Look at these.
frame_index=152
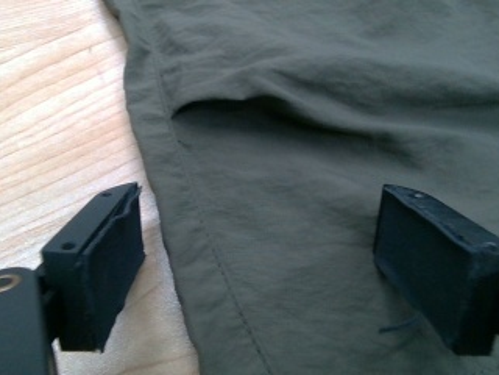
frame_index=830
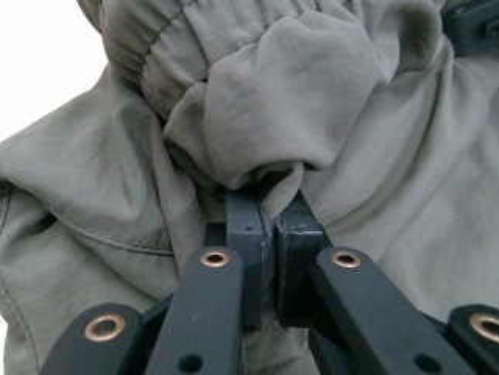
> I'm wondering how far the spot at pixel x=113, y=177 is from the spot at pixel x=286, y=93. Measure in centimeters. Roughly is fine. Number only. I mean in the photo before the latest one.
7
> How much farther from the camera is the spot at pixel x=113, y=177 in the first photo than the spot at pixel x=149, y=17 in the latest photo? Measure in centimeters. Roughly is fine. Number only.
3
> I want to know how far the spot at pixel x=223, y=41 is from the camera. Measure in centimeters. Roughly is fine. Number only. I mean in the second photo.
9
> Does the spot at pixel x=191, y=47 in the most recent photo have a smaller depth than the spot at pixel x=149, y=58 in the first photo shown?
Yep.
